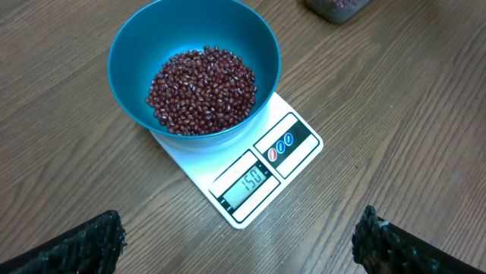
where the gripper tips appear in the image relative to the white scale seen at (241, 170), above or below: below
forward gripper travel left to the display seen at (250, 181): 17cm
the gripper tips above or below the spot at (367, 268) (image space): above
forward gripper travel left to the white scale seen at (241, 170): 17cm
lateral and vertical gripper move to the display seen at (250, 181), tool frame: 1cm right, then 10cm down
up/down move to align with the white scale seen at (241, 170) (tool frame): 9cm down
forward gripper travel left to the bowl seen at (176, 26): 25cm
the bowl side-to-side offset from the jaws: 8cm left
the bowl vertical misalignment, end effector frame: 6cm up
